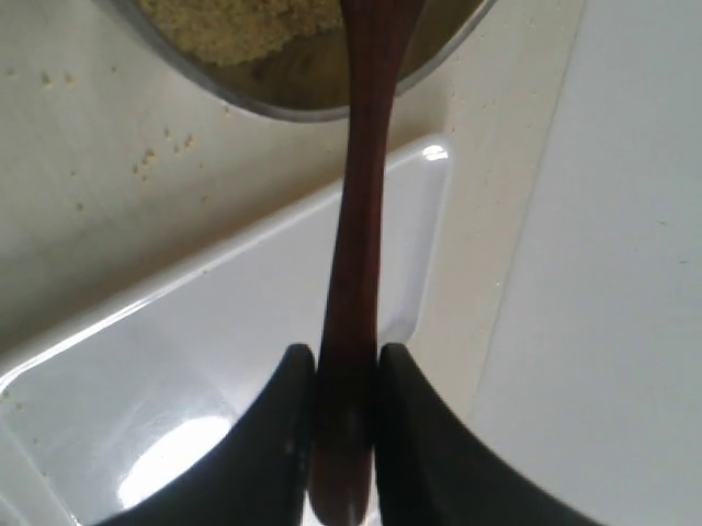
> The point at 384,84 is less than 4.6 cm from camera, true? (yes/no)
No
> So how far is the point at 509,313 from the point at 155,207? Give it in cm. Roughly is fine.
47 cm
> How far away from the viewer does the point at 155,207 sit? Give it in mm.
191 mm
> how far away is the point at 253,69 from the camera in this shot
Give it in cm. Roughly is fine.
13 cm
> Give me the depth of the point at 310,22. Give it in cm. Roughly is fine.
14 cm
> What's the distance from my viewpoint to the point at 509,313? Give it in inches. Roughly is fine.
23 in
